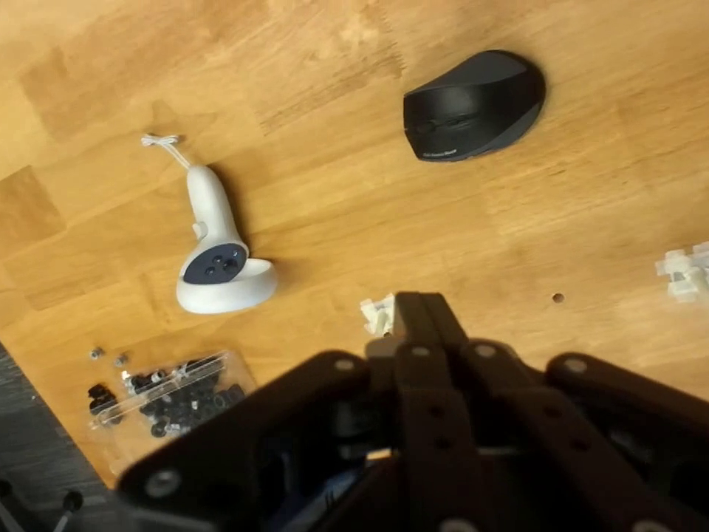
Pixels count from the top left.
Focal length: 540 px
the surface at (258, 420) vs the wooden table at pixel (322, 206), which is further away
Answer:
Looks like the wooden table at pixel (322, 206).
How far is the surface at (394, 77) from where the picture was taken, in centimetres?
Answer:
Roughly 43 centimetres from the viewpoint.
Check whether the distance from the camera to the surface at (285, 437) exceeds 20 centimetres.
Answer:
nope
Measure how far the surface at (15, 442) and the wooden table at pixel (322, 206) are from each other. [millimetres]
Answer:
Estimated: 2389 millimetres.
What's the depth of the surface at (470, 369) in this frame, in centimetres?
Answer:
12 centimetres, roughly.
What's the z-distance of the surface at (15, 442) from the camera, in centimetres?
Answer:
It's about 223 centimetres away.
